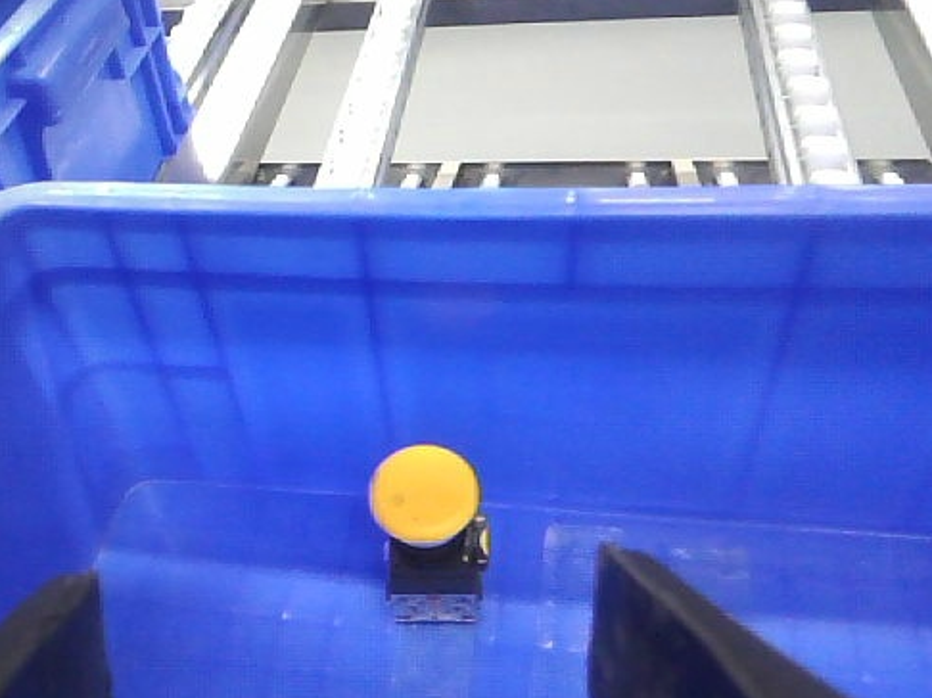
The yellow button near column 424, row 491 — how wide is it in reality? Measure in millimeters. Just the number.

38

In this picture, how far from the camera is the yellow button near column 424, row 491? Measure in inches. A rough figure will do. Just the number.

13

